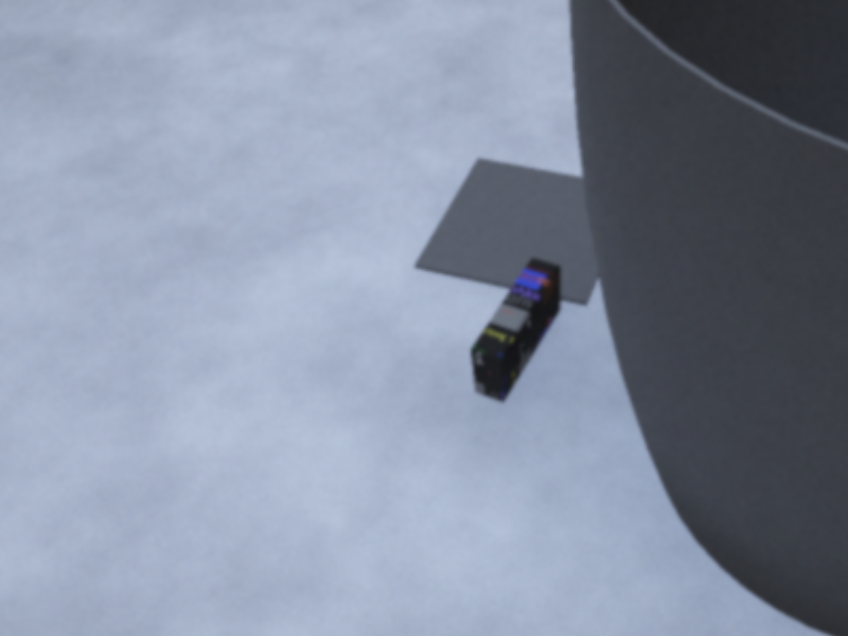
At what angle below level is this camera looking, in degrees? approx. 46°
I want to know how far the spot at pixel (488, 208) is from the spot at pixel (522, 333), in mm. approx. 94 mm
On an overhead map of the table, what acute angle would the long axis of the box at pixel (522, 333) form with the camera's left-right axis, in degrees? approx. 61°
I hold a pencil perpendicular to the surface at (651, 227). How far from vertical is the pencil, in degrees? approx. 87°
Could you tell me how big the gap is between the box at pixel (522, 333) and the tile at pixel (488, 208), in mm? approx. 4 mm
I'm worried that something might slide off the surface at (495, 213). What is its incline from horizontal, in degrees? approx. 0°
